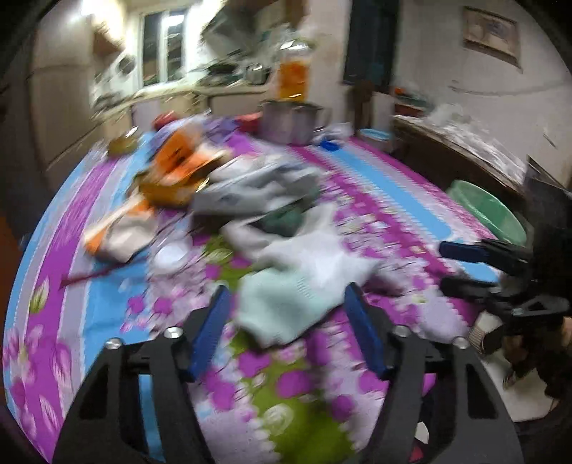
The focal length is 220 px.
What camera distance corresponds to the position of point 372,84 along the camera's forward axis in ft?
4.781

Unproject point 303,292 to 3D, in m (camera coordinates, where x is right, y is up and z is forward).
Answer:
(0.010, -0.037, 0.139)

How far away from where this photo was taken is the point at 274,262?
0.166m

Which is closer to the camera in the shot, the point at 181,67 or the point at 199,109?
the point at 199,109

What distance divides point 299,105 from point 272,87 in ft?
3.567

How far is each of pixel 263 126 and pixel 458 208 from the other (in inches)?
17.24

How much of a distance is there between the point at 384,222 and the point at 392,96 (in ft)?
7.284

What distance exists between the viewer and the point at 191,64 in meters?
2.259

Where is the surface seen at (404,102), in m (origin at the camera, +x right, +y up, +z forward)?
(1.131, 1.292, 1.613)

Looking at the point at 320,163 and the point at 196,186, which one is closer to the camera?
the point at 196,186

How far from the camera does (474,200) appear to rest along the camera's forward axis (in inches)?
17.82

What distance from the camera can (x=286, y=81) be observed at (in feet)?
1.641

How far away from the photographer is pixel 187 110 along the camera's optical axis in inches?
91.01

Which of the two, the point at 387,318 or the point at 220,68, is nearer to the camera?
the point at 387,318

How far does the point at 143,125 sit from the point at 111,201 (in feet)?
9.353

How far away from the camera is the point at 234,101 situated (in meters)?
1.370

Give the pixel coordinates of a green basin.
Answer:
(490, 214)

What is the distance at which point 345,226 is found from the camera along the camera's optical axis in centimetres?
24.5
